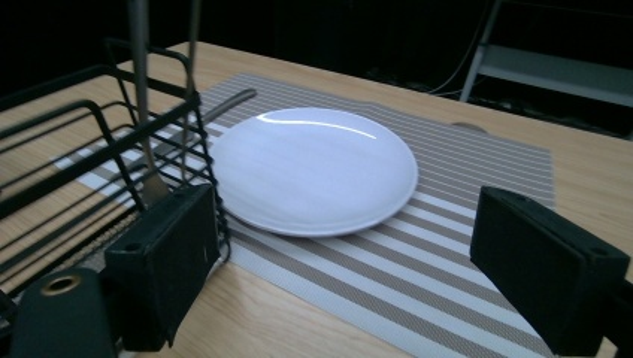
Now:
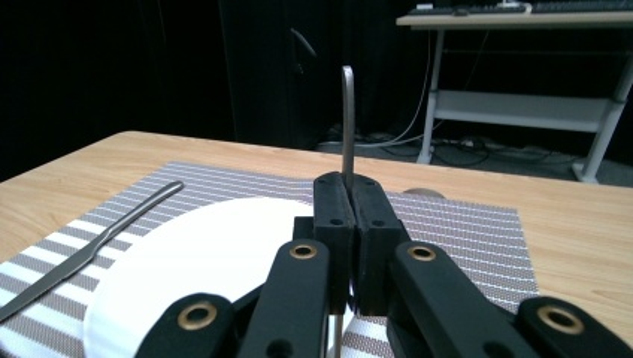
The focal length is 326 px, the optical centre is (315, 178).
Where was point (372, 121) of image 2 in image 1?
[411, 68]
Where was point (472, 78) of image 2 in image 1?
[527, 35]
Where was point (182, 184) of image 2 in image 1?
[255, 92]
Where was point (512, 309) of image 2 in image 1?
hidden
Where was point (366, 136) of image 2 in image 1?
[402, 84]
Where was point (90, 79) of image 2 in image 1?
out of view
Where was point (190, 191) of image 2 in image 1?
[262, 99]
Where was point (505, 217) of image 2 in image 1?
[538, 154]
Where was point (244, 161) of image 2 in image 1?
[307, 80]
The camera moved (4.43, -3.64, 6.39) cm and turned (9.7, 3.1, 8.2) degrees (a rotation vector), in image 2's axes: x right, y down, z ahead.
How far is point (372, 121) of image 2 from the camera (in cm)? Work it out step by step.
Match in image 1: (411, 68)
Lens distortion: small
Corrected for the turn = (411, 68) rotated by (-9.7, -3.1, -8.2) degrees = (377, 117)
Shift in x = 377 - 372 = 5 px, too small to triangulate
Estimated depth: about 203.6 cm
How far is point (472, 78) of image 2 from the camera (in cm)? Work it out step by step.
Match in image 1: (527, 35)
Lens distortion: small
Corrected for the turn = (527, 35) rotated by (-9.7, -3.1, -8.2) degrees = (474, 75)
Shift in y = 75 - 78 = -3 px, too small to triangulate
Estimated depth: about 164.6 cm
